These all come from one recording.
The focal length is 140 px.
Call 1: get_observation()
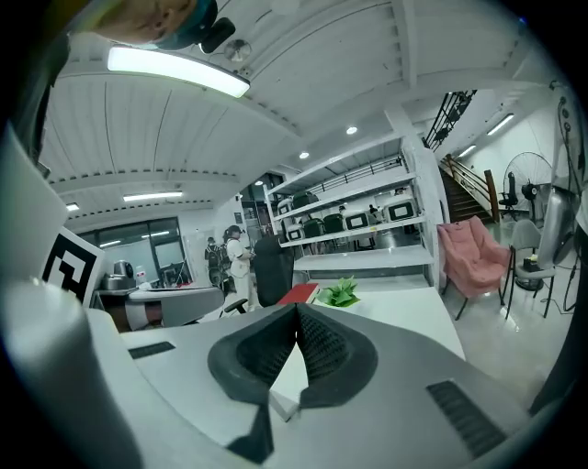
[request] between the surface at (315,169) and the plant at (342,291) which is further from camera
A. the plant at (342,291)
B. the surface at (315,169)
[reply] B.
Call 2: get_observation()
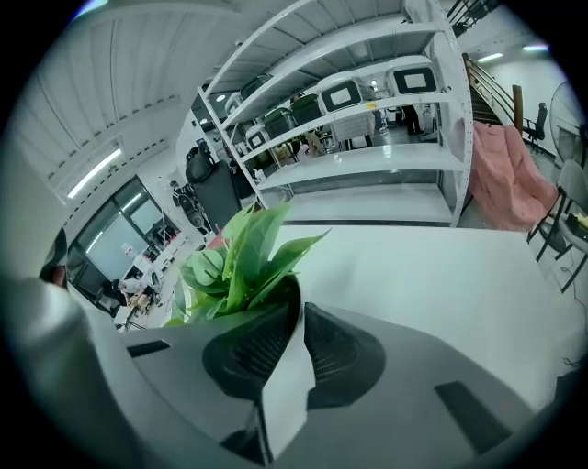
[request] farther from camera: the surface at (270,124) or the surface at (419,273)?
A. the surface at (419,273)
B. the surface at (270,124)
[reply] B.
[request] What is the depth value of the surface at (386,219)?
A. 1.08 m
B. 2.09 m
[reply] A.
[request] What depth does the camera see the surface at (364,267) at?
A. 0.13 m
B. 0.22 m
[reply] B.
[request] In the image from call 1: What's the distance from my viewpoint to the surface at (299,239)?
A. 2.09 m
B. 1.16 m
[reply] A.
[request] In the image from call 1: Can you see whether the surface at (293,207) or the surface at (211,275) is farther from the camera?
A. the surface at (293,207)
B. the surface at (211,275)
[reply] B.
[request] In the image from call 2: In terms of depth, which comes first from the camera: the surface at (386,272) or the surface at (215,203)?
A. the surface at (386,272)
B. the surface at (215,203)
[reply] A.
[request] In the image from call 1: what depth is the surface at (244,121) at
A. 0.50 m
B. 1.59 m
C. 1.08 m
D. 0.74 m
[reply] B.
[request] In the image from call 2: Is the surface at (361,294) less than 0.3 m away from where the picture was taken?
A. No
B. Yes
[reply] B.
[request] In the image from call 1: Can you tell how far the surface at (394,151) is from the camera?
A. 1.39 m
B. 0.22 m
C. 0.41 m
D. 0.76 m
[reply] A.
